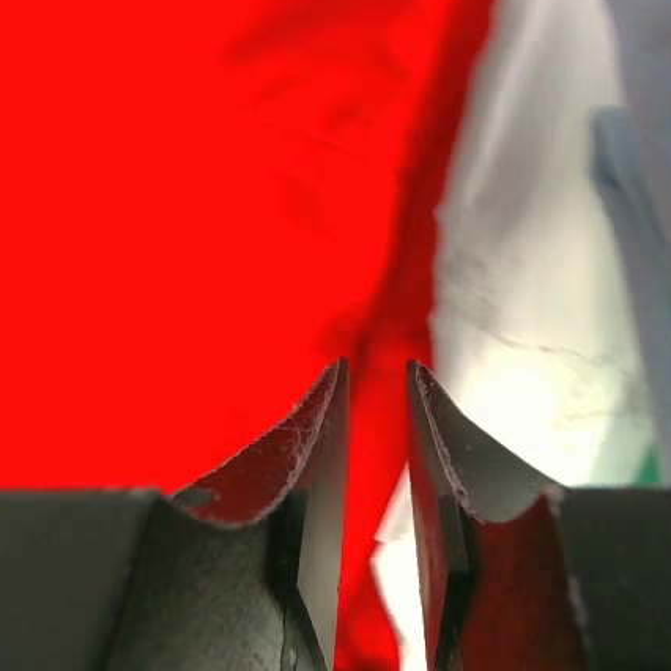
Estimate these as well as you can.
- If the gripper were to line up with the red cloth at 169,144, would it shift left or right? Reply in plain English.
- Relative to my fingers, the red cloth at 169,144 is on my left.
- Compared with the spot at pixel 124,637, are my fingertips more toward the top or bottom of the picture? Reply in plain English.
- The fingertips are closer to the top edge than the spot at pixel 124,637.
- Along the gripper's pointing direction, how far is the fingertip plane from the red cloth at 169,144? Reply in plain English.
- Projected onto the approach axis, the distance from the fingertips to the red cloth at 169,144 comes to 0.048 m.
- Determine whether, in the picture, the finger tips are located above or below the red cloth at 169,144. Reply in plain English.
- The finger tips appear below the red cloth at 169,144 in the picture.
